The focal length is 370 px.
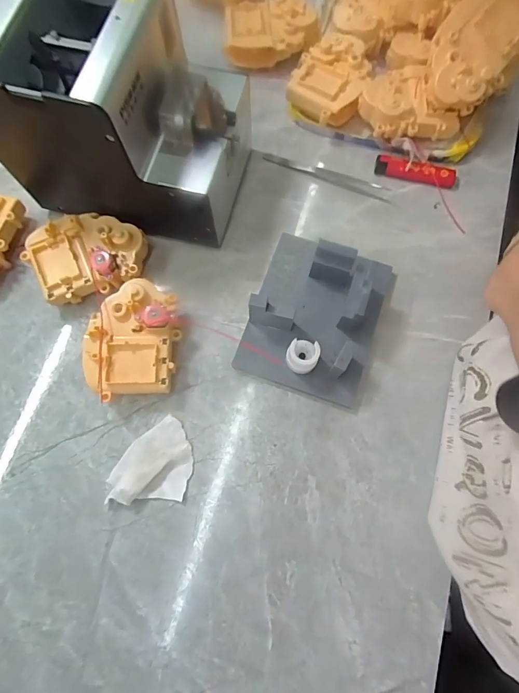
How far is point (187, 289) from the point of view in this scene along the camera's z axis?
0.354m

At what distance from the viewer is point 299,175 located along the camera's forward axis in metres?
0.381

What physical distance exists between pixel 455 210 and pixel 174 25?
0.969 feet

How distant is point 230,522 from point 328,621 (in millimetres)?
99

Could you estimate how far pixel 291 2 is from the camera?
0.391 meters

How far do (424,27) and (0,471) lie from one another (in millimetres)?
572

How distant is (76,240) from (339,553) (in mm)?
345

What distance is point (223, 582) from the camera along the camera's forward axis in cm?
28.3

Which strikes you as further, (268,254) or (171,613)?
(268,254)

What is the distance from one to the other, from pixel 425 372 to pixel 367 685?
238mm

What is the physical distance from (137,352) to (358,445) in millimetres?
198

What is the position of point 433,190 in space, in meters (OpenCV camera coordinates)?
(0.176, -0.158, 0.376)

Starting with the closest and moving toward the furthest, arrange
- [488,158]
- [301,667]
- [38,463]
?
1. [301,667]
2. [38,463]
3. [488,158]

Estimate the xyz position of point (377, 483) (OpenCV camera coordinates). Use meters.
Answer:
(0.096, 0.111, 0.301)

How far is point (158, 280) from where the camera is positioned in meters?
0.358

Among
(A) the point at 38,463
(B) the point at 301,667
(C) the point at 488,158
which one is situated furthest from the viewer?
(C) the point at 488,158

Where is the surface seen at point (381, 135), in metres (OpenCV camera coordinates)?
(0.121, -0.209, 0.369)

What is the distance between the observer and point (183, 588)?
0.926ft

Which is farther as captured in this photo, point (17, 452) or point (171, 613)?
point (17, 452)

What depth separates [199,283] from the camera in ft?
1.163

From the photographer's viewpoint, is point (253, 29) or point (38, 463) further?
point (253, 29)

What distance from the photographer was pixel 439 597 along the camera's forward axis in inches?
11.07

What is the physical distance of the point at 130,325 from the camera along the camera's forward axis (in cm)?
31.2
